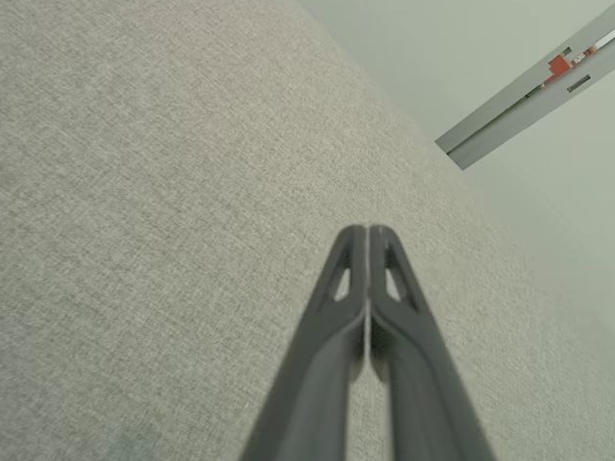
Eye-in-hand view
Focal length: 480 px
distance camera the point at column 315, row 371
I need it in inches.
3
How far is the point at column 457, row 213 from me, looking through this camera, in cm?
39
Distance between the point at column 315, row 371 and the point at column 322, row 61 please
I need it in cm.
34
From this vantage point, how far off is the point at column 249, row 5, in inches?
14
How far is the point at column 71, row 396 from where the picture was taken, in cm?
16
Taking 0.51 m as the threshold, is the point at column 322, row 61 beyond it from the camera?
no
